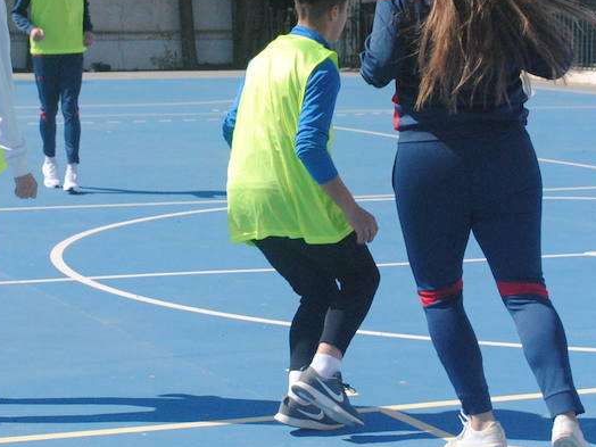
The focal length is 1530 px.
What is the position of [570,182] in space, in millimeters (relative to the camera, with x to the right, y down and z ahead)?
(2416, -365, 13633)

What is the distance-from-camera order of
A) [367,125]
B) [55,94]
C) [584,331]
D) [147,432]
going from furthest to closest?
[367,125] → [55,94] → [584,331] → [147,432]

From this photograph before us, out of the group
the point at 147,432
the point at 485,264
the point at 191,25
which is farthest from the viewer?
the point at 191,25

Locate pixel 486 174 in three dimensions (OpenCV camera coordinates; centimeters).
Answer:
(60, -16, 487)

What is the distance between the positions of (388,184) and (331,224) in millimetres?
7693

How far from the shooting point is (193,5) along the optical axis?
125 feet

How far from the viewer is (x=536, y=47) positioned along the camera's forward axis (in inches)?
190

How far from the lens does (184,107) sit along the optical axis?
2343cm

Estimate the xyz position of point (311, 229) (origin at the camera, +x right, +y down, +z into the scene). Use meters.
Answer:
(0.05, 0.02, 5.45)

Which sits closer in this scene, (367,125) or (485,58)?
(485,58)

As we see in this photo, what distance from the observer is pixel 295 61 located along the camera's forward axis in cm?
538

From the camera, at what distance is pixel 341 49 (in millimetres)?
36450

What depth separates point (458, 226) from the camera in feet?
16.2

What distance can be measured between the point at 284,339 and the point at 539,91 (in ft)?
70.4

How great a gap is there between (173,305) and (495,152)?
341cm

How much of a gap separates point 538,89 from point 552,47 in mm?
23735

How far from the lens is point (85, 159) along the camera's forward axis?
15444 mm

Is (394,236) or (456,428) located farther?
(394,236)

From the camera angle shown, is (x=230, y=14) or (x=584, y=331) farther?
(x=230, y=14)

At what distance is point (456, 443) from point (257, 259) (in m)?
4.27

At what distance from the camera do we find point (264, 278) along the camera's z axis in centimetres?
879

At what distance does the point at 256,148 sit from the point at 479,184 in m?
0.99

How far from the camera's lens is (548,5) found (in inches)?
193
